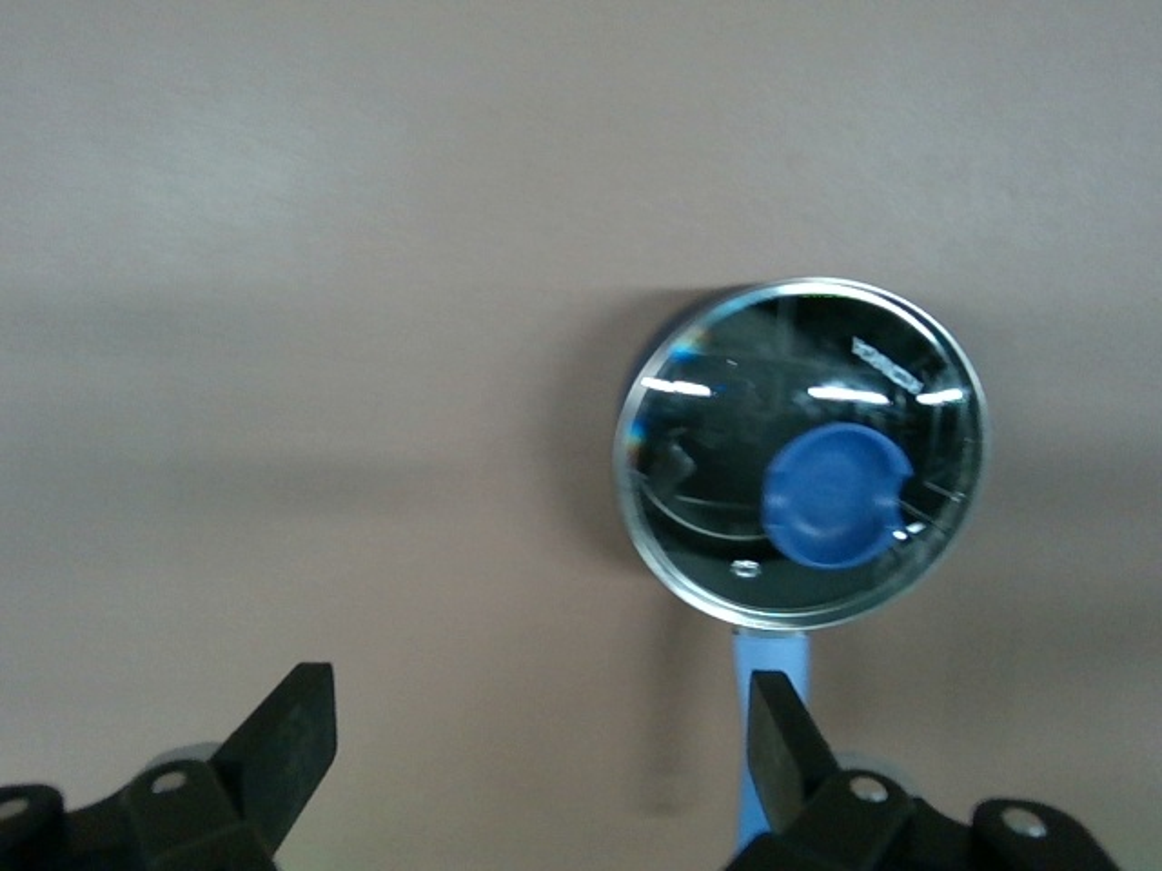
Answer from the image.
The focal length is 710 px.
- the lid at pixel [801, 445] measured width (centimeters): 17.1
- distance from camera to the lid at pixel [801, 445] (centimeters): 27.7
